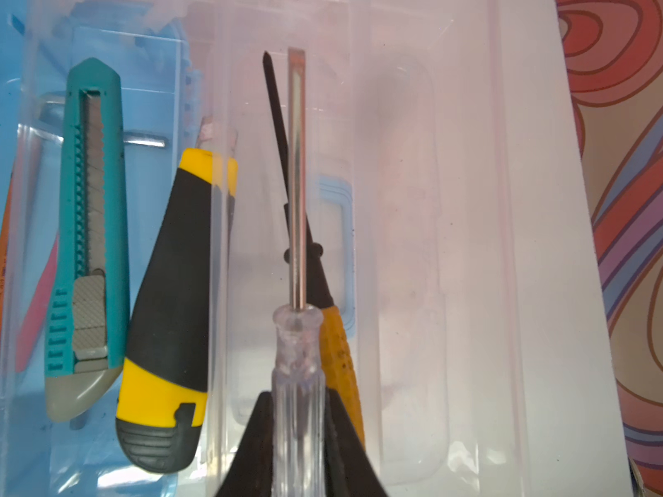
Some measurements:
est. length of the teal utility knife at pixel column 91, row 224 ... 157 millimeters.
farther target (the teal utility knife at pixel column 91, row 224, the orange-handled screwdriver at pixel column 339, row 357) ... The teal utility knife.
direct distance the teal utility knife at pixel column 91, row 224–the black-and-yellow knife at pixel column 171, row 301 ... 52 millimeters.
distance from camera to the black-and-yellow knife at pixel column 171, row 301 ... 130 millimeters.
